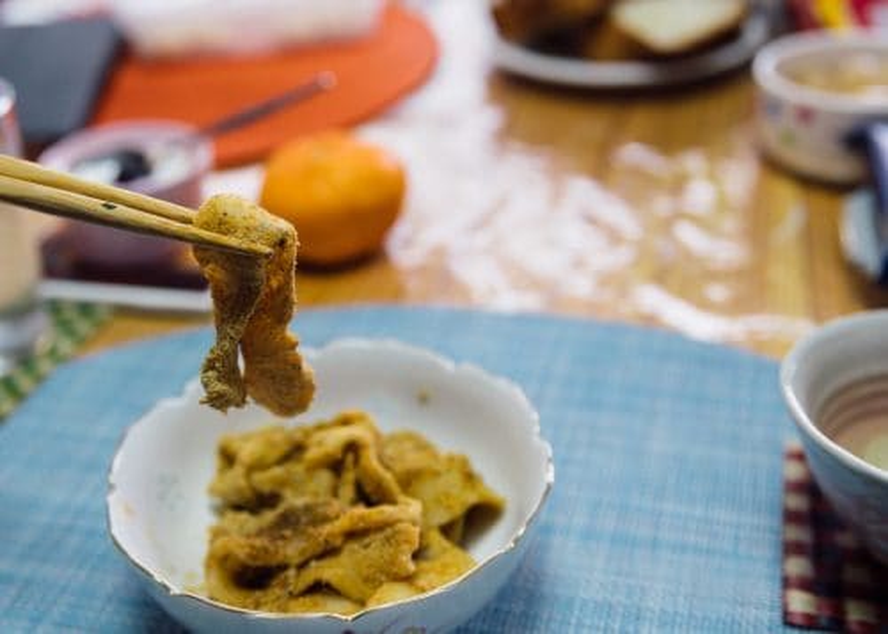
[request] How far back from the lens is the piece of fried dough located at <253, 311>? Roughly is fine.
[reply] 49 centimeters
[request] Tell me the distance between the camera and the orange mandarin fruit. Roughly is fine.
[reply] 69 centimeters
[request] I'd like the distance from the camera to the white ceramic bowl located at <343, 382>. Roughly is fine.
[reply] 59 centimeters
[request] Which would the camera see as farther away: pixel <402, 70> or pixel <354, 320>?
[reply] pixel <402, 70>
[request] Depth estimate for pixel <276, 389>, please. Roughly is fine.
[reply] 52 centimeters
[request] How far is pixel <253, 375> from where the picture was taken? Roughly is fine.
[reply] 51 centimeters
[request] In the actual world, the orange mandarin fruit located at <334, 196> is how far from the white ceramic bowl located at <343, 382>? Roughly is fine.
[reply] 13 centimeters
